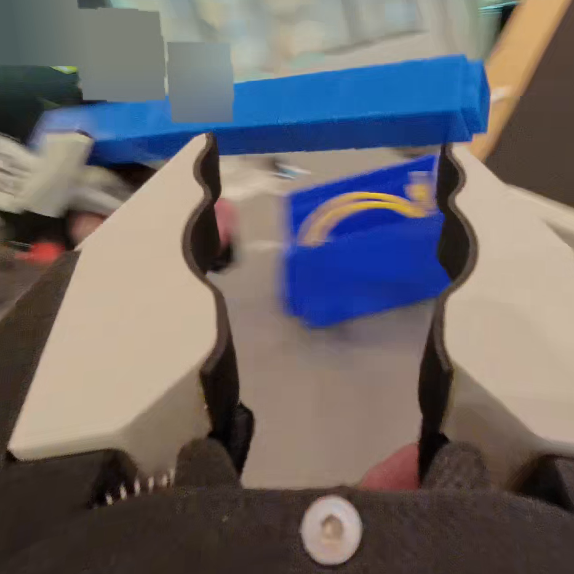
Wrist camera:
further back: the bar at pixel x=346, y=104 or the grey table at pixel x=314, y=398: The grey table
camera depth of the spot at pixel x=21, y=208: 0.248 m
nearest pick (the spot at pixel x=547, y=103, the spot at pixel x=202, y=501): The spot at pixel x=202, y=501
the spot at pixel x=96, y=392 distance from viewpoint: 0.073 m
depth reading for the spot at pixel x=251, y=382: 0.521 m
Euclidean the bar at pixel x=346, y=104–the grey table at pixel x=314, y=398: 0.362 m
